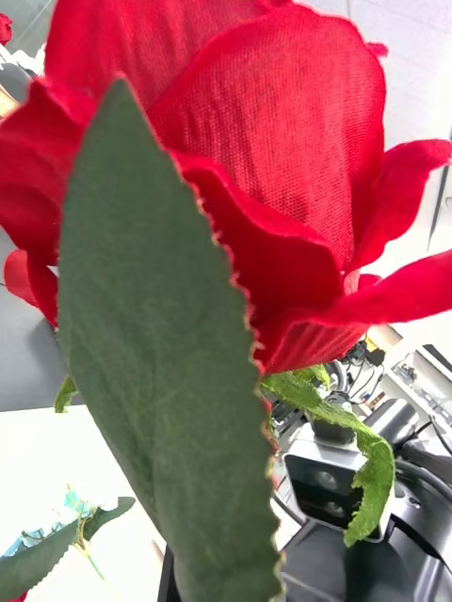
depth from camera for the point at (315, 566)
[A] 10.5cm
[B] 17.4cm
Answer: B
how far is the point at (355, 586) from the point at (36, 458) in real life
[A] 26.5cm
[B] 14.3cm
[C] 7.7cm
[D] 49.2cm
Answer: D
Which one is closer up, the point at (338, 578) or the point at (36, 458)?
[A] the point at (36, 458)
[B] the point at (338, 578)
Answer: B
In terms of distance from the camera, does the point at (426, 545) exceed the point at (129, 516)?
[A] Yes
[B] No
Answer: B
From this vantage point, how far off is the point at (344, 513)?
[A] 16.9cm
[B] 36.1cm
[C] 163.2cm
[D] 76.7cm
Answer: A
